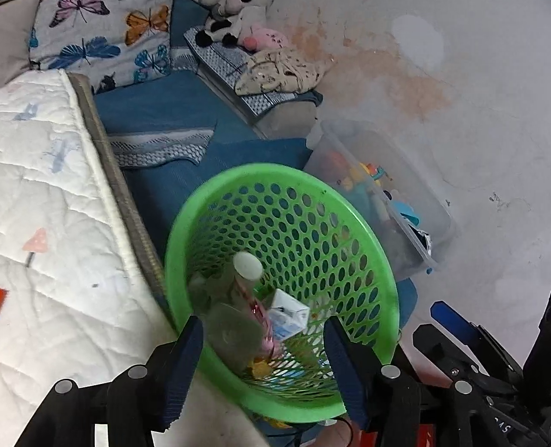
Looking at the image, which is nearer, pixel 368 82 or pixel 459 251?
pixel 459 251

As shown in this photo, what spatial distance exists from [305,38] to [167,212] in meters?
0.850

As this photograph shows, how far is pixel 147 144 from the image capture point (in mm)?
662

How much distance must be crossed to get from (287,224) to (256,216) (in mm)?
48

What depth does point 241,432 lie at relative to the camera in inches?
5.49

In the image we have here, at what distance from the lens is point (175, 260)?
0.183m

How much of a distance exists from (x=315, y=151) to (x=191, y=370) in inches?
24.20

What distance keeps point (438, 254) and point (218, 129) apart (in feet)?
2.448

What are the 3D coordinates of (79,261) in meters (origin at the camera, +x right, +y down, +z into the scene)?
(-0.147, 0.024, 0.157)

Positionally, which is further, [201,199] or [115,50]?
[115,50]

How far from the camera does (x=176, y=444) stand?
0.117 metres

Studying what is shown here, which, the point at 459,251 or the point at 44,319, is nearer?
the point at 44,319

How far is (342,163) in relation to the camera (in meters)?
0.583

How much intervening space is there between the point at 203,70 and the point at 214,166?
2.035 feet

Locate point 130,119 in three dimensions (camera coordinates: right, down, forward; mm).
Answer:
(-451, -347, 708)

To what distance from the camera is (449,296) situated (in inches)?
29.16

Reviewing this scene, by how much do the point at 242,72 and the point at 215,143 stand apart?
1.028 feet

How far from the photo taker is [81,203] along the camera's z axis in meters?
0.184

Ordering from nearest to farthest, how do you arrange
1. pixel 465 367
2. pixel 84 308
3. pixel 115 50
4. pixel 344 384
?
pixel 344 384 → pixel 465 367 → pixel 84 308 → pixel 115 50

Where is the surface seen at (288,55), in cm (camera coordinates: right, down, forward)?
(5.7, -62.9, 84.1)

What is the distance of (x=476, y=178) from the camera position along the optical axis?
60.3cm

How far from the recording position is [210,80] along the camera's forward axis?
0.986 m

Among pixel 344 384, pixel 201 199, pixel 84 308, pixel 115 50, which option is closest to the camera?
pixel 344 384
